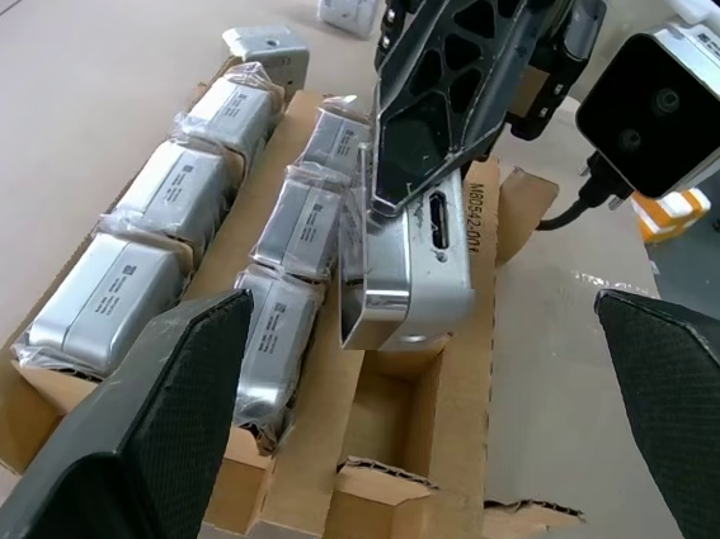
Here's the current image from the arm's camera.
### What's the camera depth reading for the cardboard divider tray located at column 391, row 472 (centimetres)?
13.4 centimeters

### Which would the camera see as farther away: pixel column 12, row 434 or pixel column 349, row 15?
pixel column 349, row 15

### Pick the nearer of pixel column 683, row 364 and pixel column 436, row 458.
pixel column 683, row 364

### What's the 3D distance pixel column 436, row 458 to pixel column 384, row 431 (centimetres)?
3.7 centimeters

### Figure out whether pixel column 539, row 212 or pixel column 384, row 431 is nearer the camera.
pixel column 384, row 431

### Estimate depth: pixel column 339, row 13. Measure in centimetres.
34.0 centimeters

